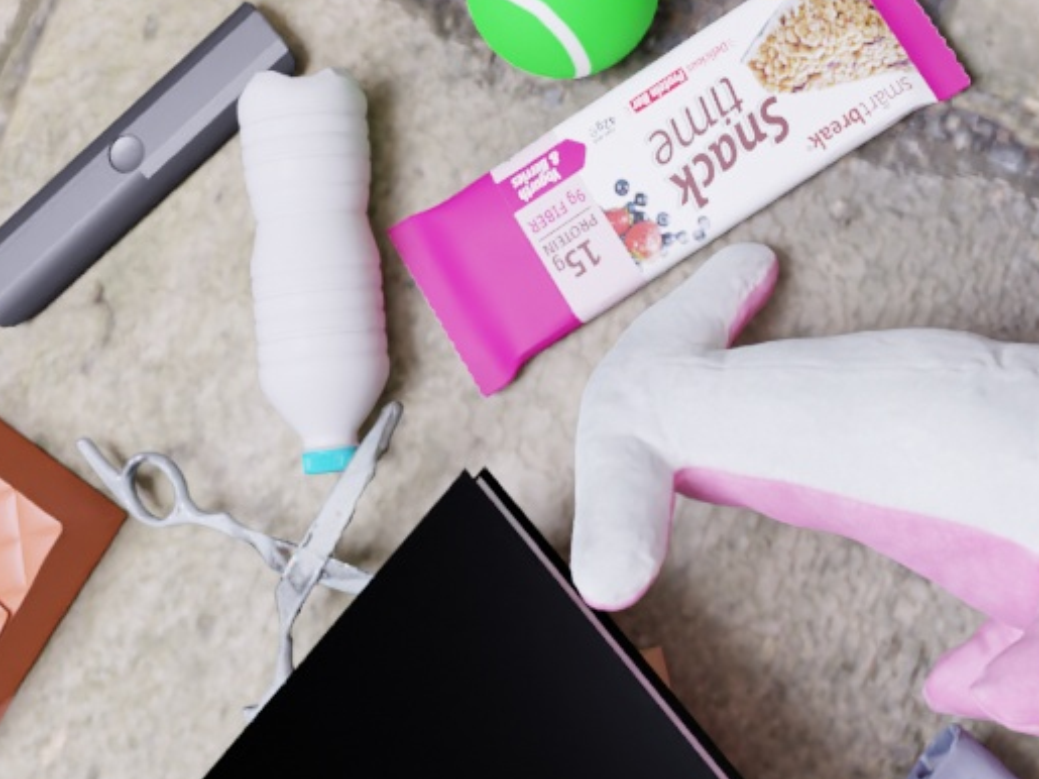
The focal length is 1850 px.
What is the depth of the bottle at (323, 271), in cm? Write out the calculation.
Endpoints: (300, 76), (333, 473)
Real size ~ 13.6 cm
Size in pixels = sqrt((333 - 300)**2 + (473 - 76)**2) = 398 px
Distance from the camera = focal length * real size / size in pixels = 1850 * 13.6 / 398 = 63.2 cm
